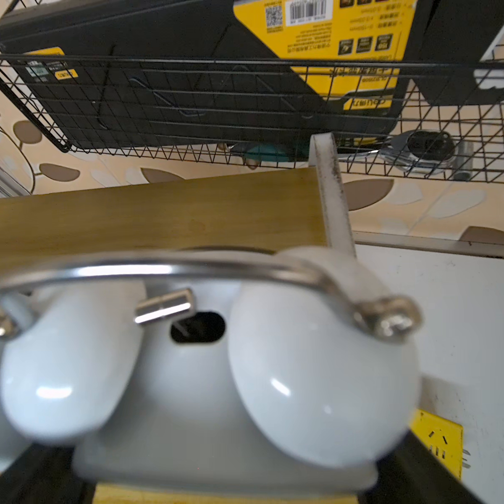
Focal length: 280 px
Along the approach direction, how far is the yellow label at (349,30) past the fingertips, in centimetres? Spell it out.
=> ten centimetres
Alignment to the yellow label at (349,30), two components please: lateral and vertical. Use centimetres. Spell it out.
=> six centimetres right and eleven centimetres up
